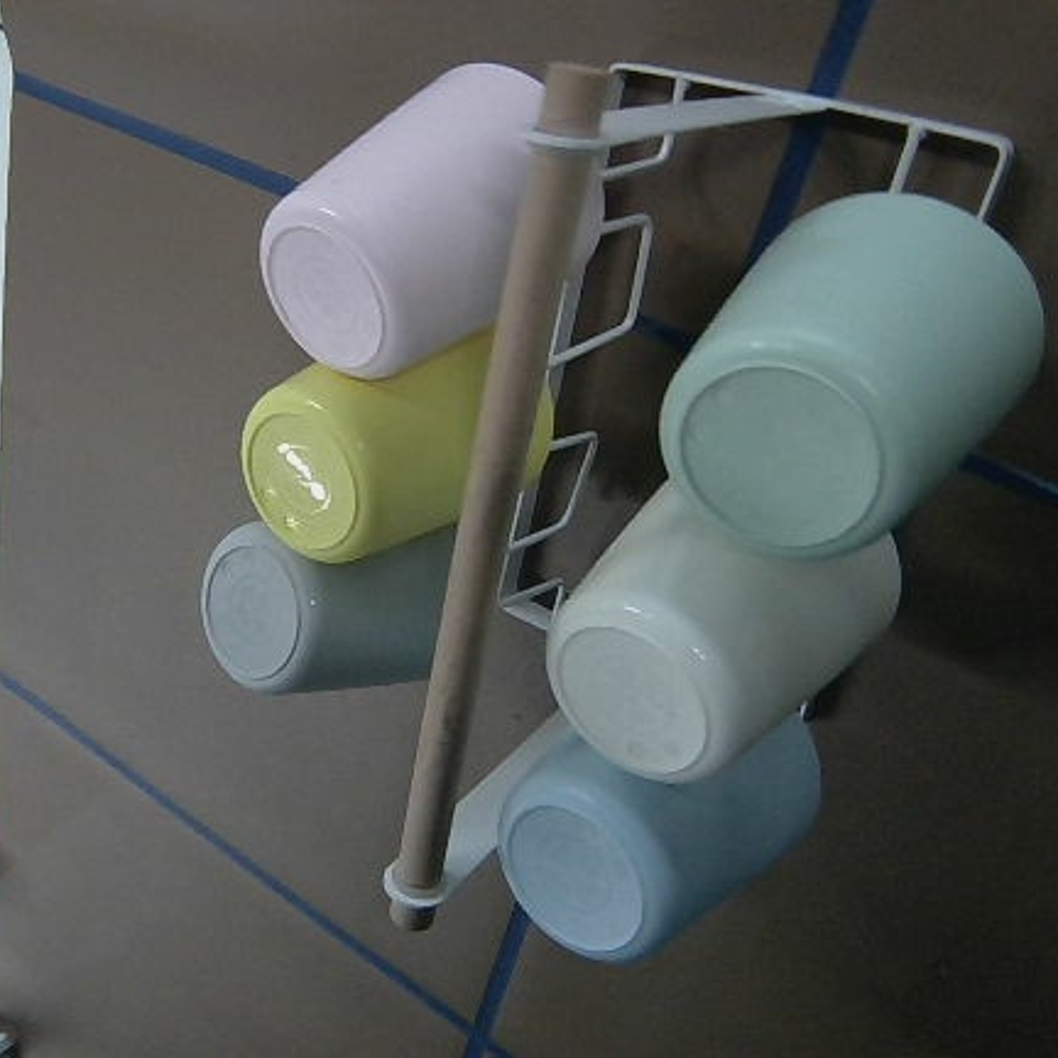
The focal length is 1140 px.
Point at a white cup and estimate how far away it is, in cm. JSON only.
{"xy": [694, 640], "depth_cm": 27.8}
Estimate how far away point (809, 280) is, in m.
0.26
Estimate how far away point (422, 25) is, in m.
0.45
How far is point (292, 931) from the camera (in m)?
0.68
